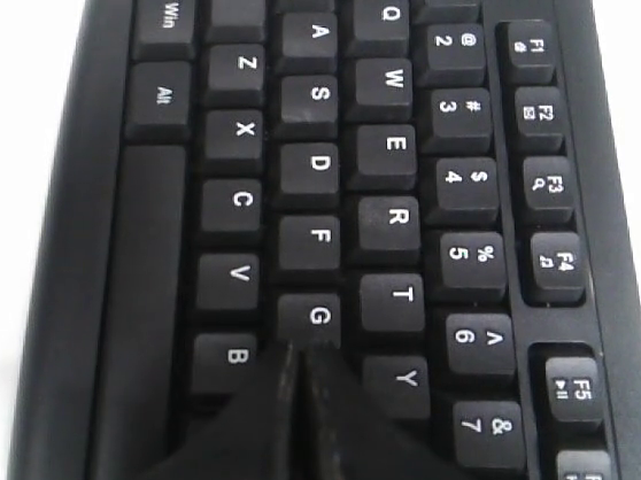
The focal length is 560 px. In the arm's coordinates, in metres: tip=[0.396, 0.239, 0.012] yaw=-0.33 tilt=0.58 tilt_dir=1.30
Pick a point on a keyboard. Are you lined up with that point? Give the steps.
Keyboard: pixel (317, 172)
Spot straight below the gripper: (300, 410)
Offset right in the picture ≈ 0.003 m
Offset up in the picture ≈ 0.056 m
Picture right, in the arm's axes = (cos(yaw), sin(yaw)) = (cos(-0.33), sin(-0.33)) = (0.946, -0.324)
Picture up, in the arm's axes = (-sin(yaw), cos(yaw)) = (0.324, 0.946)
Move = offset right × picture right + offset up × picture up = 0.003 × (0.946, -0.324) + 0.056 × (0.324, 0.946) = (0.021, 0.052) m
Goal = tip + move = (0.396, 0.239) + (0.021, 0.052) = (0.417, 0.291) m
Length of the move = √(0.021² + 0.052²) = 0.056 m
Lined up (within 0.02 m)? 0.056 ≥ 0.02, so no
